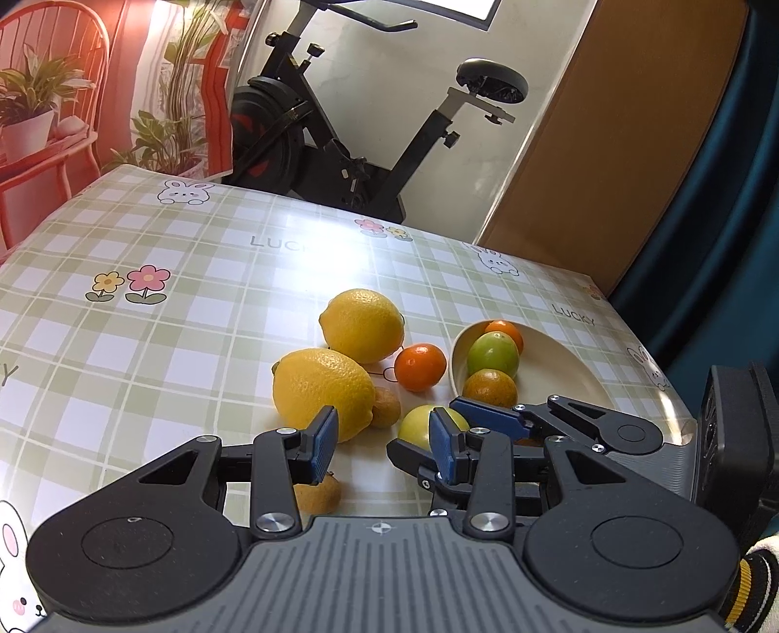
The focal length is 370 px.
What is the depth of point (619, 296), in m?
0.670
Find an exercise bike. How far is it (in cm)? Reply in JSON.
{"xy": [271, 113], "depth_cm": 100.4}
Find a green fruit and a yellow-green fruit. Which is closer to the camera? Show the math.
Green fruit: pixel (493, 350), depth ≈ 29.1 cm
Yellow-green fruit: pixel (361, 324), depth ≈ 25.8 cm
Compare the depths: 25.8 < 29.1
Answer: yellow-green fruit
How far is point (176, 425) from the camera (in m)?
0.197
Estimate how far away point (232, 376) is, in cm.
24.1
